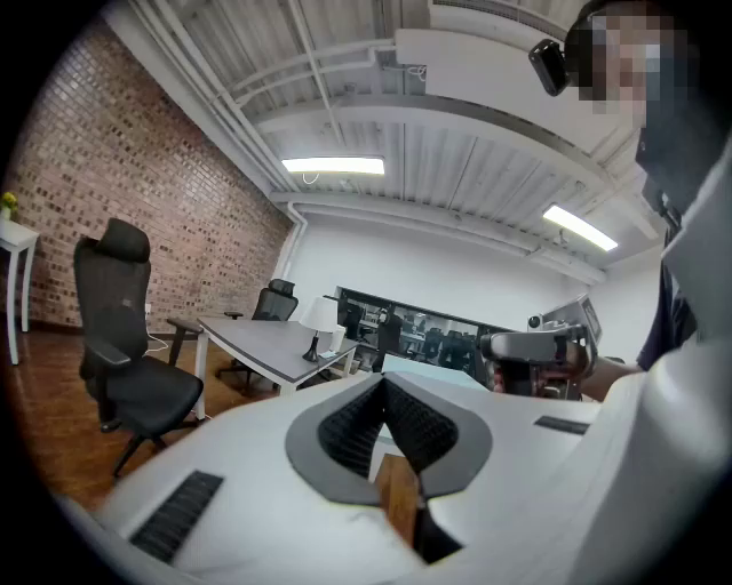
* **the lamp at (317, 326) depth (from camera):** 0.84 metres
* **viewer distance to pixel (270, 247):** 2.73 metres
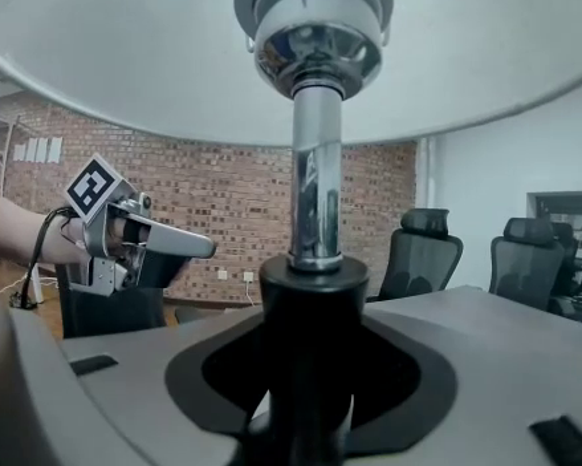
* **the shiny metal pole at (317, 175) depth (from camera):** 0.07 metres
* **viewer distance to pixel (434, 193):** 1.68 metres
